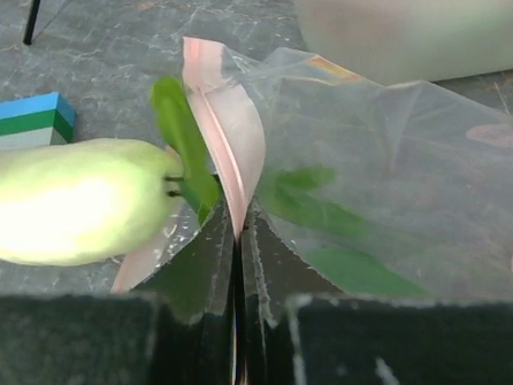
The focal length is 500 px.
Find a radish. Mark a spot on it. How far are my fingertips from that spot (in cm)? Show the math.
Where the fingertips would meet: pixel (238, 206), depth: about 15.0 cm
Radish: pixel (52, 200), depth: about 20.3 cm
Ahead = object depth - fingertip depth = 20.3 - 15.0 = 5.3 cm
Right of the fingertips: about -7.7 cm
Down from the fingertips: about 0.4 cm
Distance = sqrt(ahead^2 + right^2 + down^2) = sqrt(5.3^2 + (-7.7)^2 + 0.4^2) = 9.4 cm
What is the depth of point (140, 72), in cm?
47.7
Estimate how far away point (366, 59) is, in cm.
36.7
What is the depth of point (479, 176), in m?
0.305
